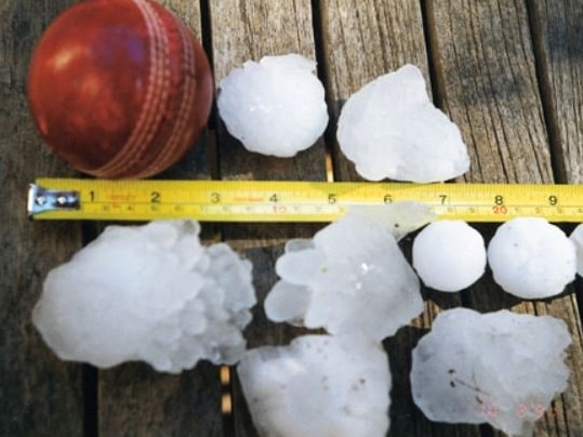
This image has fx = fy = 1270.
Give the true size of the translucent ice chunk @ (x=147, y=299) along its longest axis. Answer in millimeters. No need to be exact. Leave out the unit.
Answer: 85
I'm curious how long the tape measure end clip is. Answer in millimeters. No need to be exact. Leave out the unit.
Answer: 21
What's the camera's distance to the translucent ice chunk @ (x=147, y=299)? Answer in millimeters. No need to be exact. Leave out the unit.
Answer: 488
